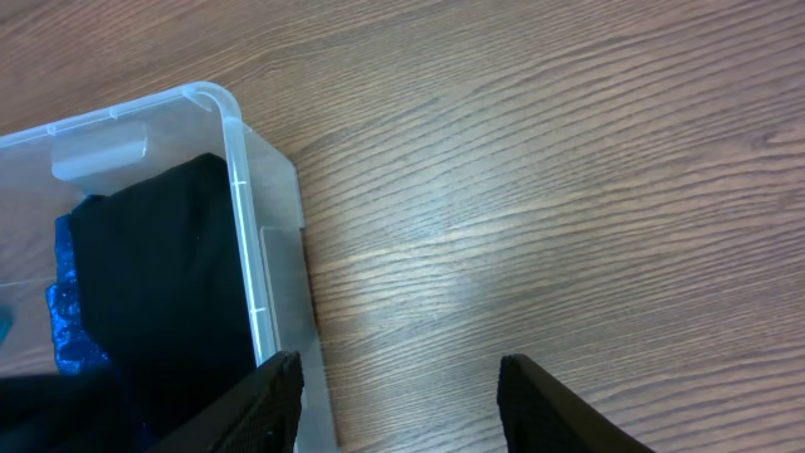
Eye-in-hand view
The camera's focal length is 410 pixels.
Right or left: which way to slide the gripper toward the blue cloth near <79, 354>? left
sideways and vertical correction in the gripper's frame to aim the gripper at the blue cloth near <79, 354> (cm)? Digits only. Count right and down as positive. (-28.2, 18.0)
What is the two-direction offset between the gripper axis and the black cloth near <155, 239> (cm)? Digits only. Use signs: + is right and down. (-20.4, 8.0)
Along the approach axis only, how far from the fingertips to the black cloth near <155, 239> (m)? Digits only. 0.229
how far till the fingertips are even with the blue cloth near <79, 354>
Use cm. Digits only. 20.2
